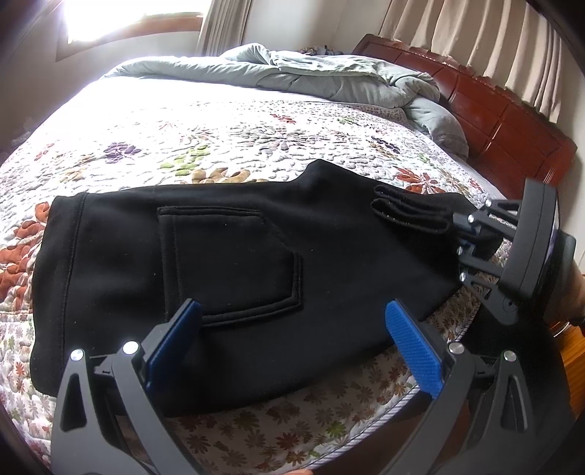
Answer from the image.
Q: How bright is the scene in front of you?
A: It is well lit, with strong light coming in at the top left.
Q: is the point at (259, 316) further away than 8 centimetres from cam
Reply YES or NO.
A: YES
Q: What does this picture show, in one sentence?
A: It shows a black piece of clothing lying on a floral-covered bed, with black robotic grippers at the bottom and right.
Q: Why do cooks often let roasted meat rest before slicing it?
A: Resting helps the meat hold on to its juices when it is cut.
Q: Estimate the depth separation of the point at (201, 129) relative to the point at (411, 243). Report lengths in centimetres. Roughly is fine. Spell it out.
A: thirteen centimetres
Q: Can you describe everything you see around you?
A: A black garment is spread out on a bed with a floral-patterned cover, and a pale grey-green blanket is bunched up toward the back. Behind it are a reddish-brown headboard, beige curtains and light walls. Black gripper parts with blue pads show along the bottom, and another black gripper is at the right near the garment.
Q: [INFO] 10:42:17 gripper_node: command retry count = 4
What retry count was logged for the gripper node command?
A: 4 retries
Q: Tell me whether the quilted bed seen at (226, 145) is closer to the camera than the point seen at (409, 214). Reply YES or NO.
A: NO
